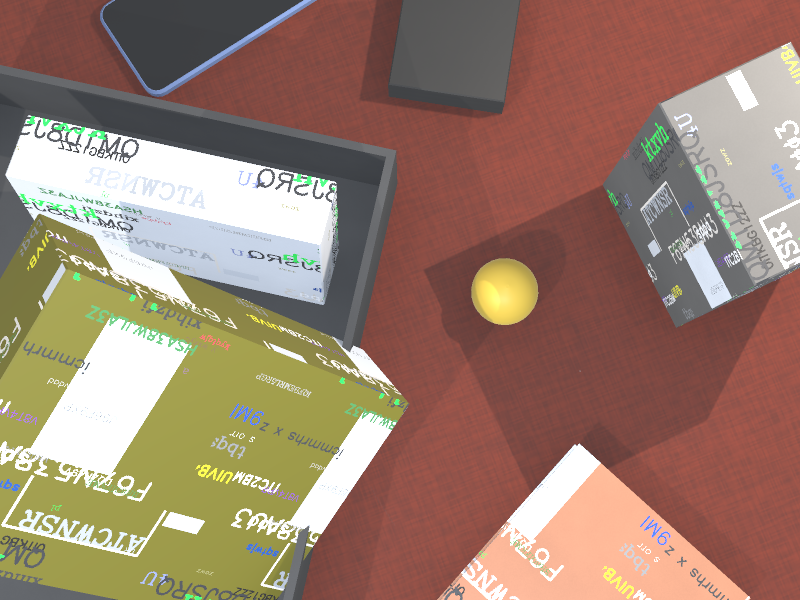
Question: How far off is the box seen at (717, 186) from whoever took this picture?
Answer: 55.3 centimetres

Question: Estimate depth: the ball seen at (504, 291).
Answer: 67.0 centimetres

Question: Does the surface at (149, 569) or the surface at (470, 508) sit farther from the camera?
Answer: the surface at (470, 508)

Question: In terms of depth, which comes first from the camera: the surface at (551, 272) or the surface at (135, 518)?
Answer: the surface at (135, 518)

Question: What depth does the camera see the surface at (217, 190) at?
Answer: 61.7 centimetres

